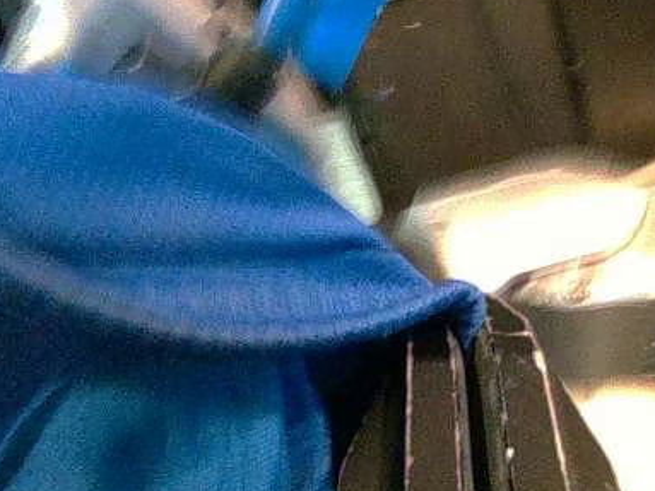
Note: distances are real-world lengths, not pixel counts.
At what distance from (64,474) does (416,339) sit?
52 mm

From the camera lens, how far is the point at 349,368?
9.1cm

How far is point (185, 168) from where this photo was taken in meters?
0.095

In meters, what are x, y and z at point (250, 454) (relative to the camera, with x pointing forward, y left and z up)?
(0.087, 0.009, -0.026)

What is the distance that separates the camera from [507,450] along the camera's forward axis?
6.9 centimetres

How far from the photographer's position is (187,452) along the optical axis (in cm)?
9.2

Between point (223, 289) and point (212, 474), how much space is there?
0.023 meters

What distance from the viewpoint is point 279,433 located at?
87 mm

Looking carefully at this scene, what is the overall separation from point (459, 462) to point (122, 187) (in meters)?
0.052

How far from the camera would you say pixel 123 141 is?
91 millimetres

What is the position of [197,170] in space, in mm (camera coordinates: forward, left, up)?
(96, 17, 10)

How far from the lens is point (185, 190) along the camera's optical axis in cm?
9.3

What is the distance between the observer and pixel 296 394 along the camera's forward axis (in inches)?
3.49

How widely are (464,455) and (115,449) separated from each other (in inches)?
1.94

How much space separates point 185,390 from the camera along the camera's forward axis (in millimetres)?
91

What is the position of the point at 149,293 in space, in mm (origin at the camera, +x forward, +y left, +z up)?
(87, 21, -6)

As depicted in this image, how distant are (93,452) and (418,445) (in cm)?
4.8
